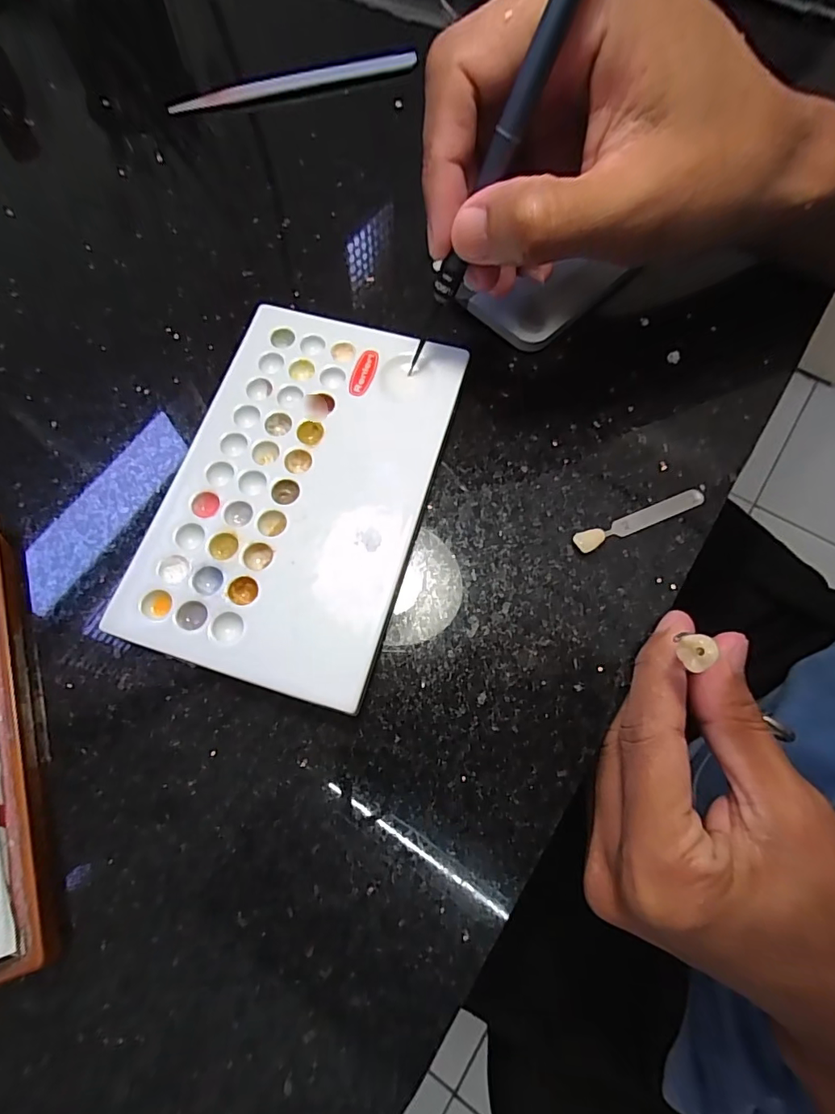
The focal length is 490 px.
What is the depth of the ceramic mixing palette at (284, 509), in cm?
18.7
